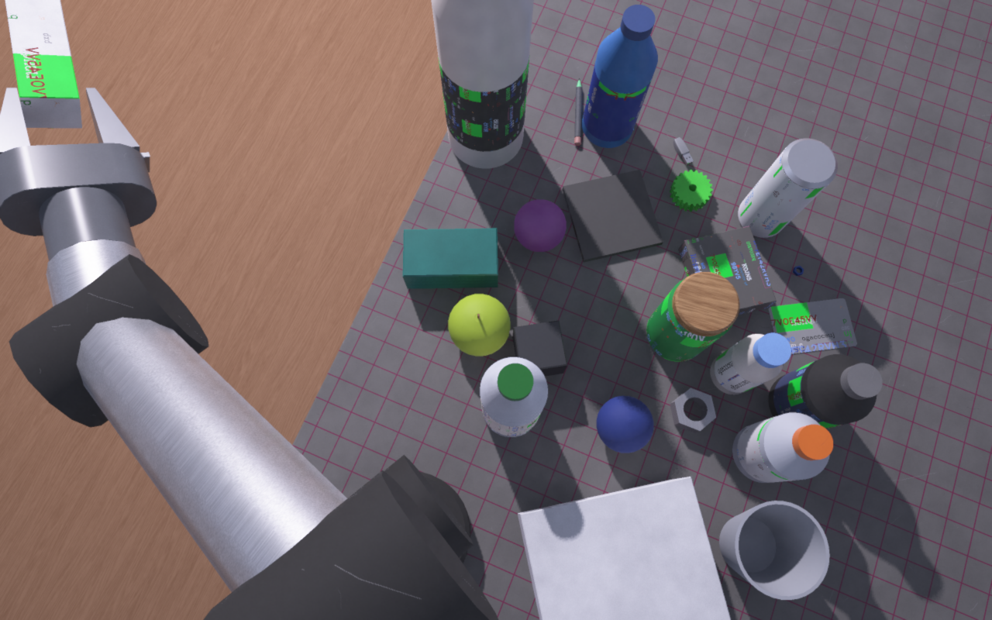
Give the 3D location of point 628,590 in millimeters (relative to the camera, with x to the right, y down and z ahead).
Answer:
(116, 246, 614)

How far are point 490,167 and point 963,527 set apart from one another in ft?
2.031

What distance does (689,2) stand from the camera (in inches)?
34.36

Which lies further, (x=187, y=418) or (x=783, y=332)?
(x=783, y=332)

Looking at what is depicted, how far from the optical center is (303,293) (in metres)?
1.714

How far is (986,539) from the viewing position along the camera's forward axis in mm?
700

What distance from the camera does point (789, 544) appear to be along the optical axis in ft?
2.204

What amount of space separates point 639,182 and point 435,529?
21.33 inches

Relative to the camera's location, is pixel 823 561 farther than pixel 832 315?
No

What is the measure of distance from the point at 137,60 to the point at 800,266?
6.003 feet

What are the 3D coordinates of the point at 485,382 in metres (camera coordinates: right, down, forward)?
(-0.009, 0.064, 0.620)

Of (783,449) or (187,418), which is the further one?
(783,449)

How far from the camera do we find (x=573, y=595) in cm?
61.3

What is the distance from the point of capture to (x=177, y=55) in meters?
1.896

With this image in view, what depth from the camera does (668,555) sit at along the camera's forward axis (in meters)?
0.622

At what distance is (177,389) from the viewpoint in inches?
16.48

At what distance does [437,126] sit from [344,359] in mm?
1214
